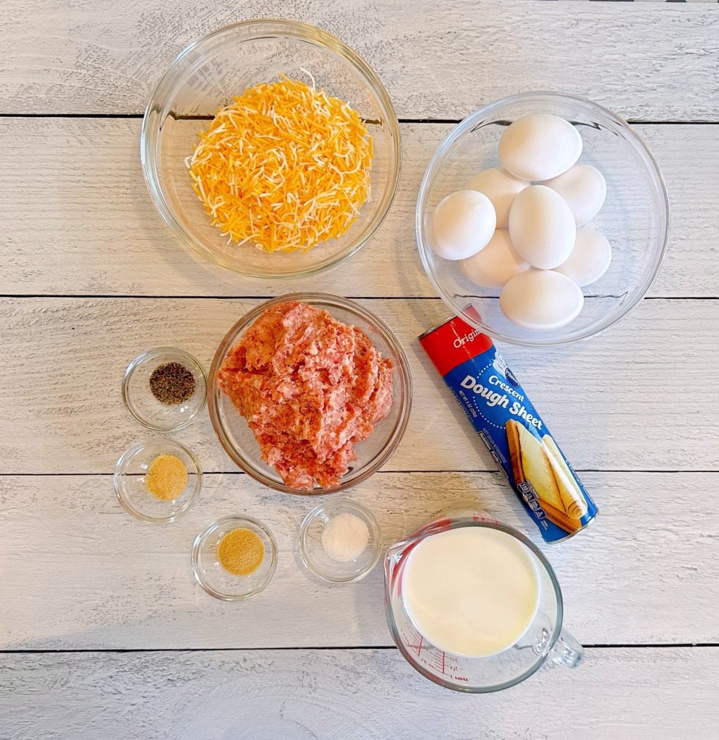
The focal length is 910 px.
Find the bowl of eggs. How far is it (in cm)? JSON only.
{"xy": [542, 219], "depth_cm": 63.9}
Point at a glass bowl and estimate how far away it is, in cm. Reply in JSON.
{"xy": [231, 80], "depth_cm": 70.4}
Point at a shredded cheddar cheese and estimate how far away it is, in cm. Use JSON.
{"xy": [283, 167], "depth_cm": 66.0}
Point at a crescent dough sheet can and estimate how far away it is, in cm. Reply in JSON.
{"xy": [510, 428], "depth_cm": 69.0}
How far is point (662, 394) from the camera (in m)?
0.733
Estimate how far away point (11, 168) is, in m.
0.717
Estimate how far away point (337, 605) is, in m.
0.731
